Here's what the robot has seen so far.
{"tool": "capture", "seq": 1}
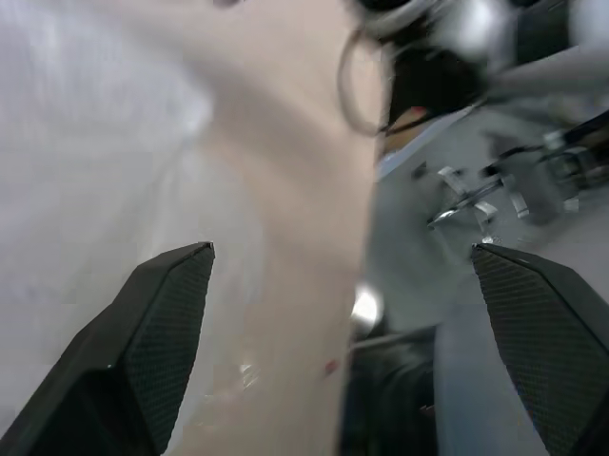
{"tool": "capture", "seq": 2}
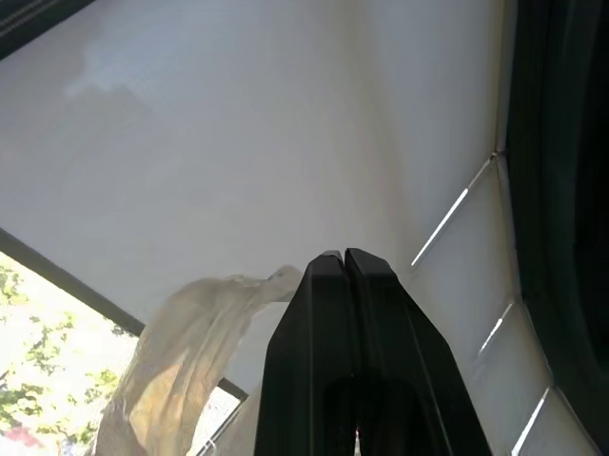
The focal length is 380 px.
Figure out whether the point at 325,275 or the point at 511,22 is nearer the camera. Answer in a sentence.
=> The closer one is the point at 325,275.
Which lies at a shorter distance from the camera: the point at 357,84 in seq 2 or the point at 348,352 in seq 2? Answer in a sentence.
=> That would be the point at 348,352 in seq 2.
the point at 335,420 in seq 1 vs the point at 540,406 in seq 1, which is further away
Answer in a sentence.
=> That's the point at 335,420 in seq 1.
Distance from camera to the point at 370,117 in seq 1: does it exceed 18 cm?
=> yep
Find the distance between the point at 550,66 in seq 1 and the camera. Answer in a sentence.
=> Its depth is about 25.9 cm.
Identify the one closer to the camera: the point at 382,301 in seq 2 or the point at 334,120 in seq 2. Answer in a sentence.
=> The point at 382,301 in seq 2 is nearer.
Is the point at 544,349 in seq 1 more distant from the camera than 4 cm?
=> yep
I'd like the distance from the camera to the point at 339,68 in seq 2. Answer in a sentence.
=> The depth is 77.7 cm.
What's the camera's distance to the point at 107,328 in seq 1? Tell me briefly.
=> Looks like 6.2 cm.
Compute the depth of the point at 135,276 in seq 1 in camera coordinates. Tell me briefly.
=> Estimated at 7.6 cm.
